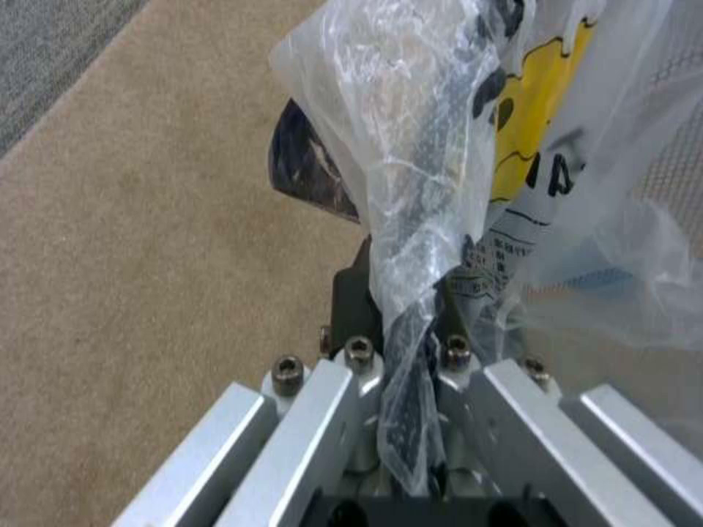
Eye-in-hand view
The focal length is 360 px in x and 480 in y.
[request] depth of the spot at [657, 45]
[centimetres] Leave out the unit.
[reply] 14.1
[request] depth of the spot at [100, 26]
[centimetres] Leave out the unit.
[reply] 49.7
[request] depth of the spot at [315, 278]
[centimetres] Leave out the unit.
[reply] 46.6
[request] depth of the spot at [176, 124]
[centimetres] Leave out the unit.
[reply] 47.8
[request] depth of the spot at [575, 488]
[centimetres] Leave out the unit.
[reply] 6.2
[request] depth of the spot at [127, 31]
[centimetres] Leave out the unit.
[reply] 49.9
